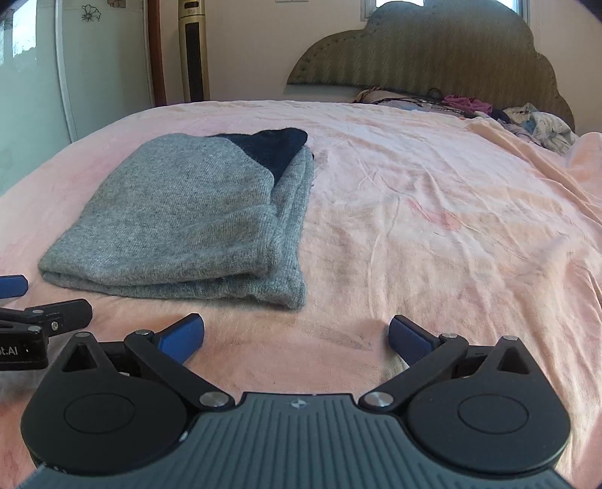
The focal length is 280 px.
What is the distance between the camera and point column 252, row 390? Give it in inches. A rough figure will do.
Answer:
around 5 in
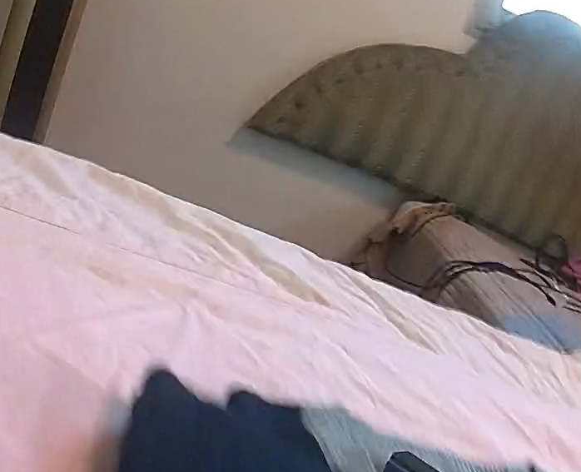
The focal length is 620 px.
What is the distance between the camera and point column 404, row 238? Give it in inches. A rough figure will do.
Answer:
around 50 in
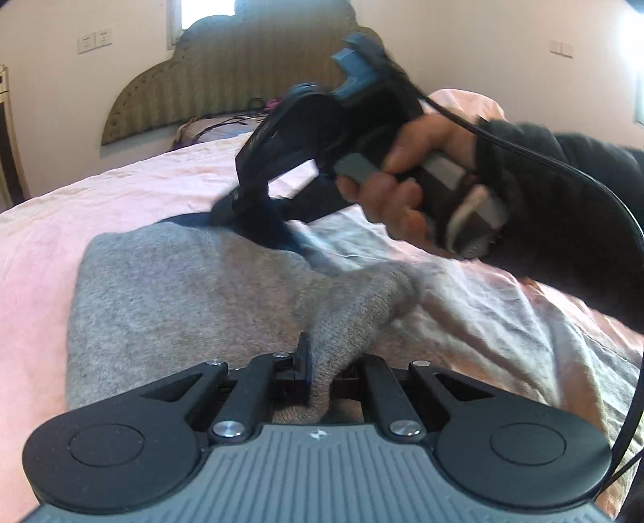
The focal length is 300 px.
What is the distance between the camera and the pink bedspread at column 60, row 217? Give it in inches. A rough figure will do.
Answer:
around 15 in
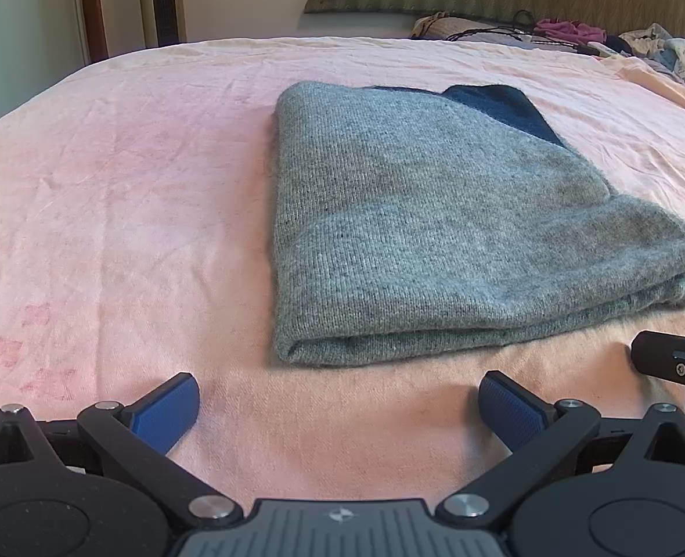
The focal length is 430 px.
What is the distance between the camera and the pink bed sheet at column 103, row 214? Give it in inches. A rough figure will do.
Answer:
around 9 in
